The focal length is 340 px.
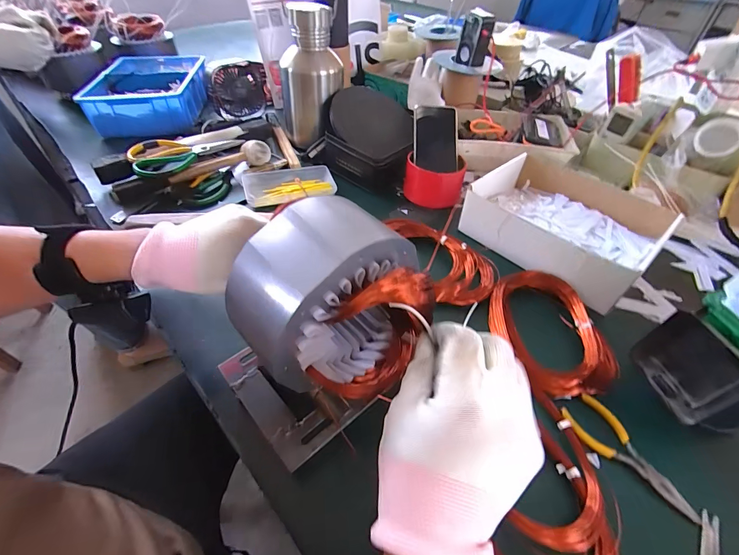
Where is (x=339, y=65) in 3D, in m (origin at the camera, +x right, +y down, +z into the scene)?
(-0.058, -0.413, 0.673)

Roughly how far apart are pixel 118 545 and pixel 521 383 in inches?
13.44

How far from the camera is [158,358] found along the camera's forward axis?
1.228 metres

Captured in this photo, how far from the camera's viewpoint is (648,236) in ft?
1.694

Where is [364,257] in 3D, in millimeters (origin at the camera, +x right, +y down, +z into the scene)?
(-4, -14, 240)

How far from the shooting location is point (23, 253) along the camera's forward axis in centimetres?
29.3

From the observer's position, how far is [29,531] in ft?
0.759

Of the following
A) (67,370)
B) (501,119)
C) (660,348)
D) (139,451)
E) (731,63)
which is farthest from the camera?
(67,370)

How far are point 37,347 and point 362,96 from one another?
4.901 feet

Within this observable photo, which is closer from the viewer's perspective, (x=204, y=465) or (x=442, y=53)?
(x=204, y=465)

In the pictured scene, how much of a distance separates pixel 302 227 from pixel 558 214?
43.6 cm

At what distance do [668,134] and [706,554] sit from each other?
2.136ft

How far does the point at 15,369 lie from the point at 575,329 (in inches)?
68.09

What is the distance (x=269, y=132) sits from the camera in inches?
29.34

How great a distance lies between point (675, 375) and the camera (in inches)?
13.50

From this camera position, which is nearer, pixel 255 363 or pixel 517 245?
pixel 255 363

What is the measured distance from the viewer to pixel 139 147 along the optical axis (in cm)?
61.7

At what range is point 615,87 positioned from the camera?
649 mm

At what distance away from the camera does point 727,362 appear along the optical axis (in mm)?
305

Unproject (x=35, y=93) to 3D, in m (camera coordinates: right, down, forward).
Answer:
(-0.874, -0.482, 0.903)

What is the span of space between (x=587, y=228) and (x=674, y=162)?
10.15 inches

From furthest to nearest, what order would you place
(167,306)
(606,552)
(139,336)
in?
1. (139,336)
2. (167,306)
3. (606,552)

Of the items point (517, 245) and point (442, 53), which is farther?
point (442, 53)
